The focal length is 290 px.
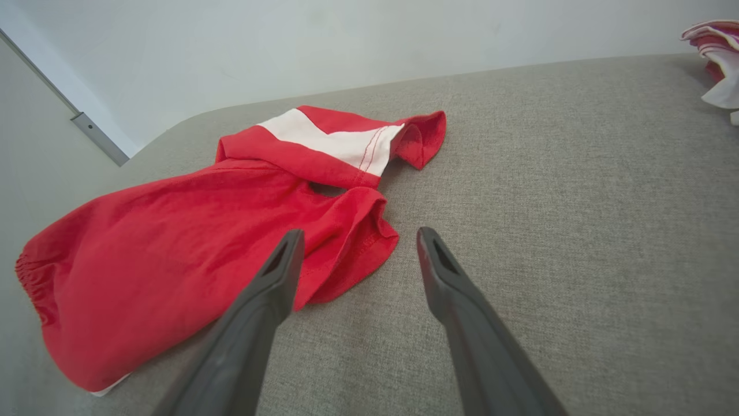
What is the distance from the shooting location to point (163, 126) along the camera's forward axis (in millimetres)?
820

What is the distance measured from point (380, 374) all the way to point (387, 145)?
5.00 inches

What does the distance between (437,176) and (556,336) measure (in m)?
0.114

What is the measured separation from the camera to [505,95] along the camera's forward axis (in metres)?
0.253

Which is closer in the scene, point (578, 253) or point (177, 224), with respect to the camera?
point (578, 253)

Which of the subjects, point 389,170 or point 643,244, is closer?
point 643,244

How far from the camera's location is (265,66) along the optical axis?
0.569m

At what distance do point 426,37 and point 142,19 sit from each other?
61.2cm

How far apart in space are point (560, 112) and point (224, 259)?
25.9 cm

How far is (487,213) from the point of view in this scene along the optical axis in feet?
0.541

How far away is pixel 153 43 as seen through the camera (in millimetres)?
622

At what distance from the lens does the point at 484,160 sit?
0.195 meters

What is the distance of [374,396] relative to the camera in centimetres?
12.3

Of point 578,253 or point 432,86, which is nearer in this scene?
point 578,253

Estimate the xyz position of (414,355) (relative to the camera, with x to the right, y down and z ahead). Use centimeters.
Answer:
(2.1, 6.8, 12.9)

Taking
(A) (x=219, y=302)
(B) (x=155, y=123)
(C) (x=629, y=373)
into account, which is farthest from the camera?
(B) (x=155, y=123)

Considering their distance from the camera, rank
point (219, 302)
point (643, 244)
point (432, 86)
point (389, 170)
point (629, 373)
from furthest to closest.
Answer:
point (432, 86) > point (389, 170) > point (219, 302) > point (643, 244) > point (629, 373)

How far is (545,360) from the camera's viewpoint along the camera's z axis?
4.44 inches

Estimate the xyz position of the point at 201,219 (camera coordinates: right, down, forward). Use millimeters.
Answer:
(-113, 9, 191)

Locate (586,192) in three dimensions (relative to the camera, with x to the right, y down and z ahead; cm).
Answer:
(12.2, -0.8, 15.6)

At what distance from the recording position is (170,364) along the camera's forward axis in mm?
166

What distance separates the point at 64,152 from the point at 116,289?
96.8 cm

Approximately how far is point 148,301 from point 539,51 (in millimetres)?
531
